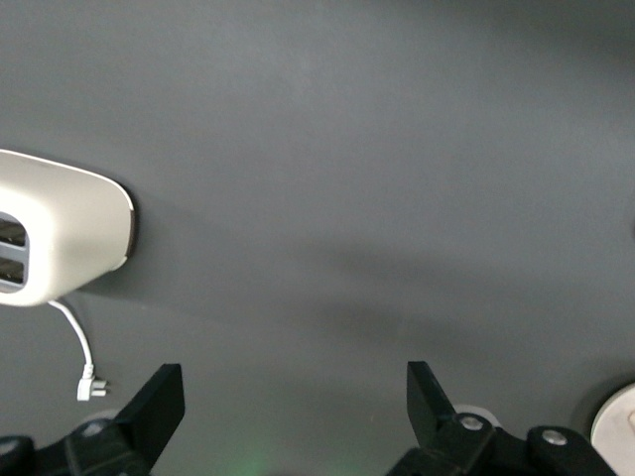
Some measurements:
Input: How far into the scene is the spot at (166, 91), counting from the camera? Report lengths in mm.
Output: about 494 millimetres
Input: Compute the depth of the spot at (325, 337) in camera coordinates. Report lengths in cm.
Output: about 56.9 centimetres
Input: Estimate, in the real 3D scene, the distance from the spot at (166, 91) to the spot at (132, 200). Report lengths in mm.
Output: about 155 millimetres
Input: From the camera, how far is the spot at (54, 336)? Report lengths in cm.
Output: about 59.4 centimetres
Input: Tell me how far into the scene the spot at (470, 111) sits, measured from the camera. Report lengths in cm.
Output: about 48.1 centimetres
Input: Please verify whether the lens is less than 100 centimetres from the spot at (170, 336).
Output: yes
